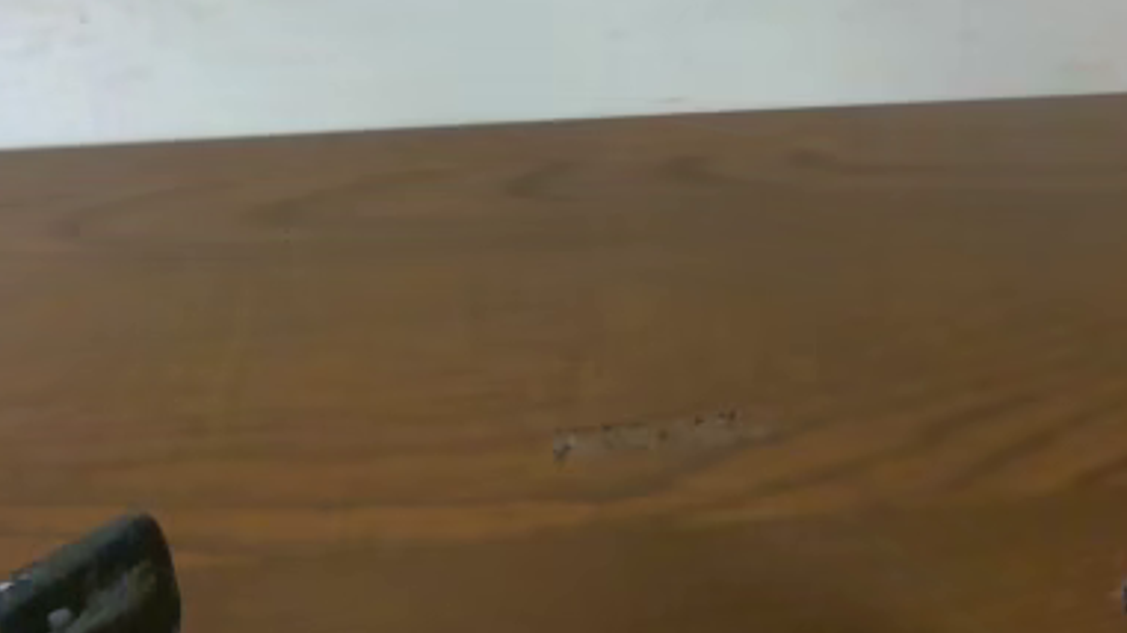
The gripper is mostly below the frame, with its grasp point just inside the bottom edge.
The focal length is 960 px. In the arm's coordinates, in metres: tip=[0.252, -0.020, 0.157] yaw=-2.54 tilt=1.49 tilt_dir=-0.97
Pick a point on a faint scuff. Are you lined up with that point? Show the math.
Faint scuff: pixel (658, 439)
Where the gripper would land if it went straight down: below the picture
Error right in the picture ≈ 0.000 m
Error up in the picture ≈ 0.214 m
Picture right, in the arm's axes = (cos(yaw), sin(yaw)) = (cos(-2.54), sin(-2.54)) = (-0.824, -0.566)
Picture up, in the arm's axes = (-sin(yaw), cos(yaw)) = (0.566, -0.824)
Move = error right × picture right + error up × picture up = 0.000 × (-0.824, -0.566) + 0.214 × (0.566, -0.824) = (0.121, -0.176) m
Target = tip + move = (0.252, -0.020) + (0.121, -0.176) = (0.373, -0.196) m
Length of the move = √(0.121² + (-0.176)²) = 0.214 m
Lined up (within 0.02 m)? 0.214 ≥ 0.02, so no
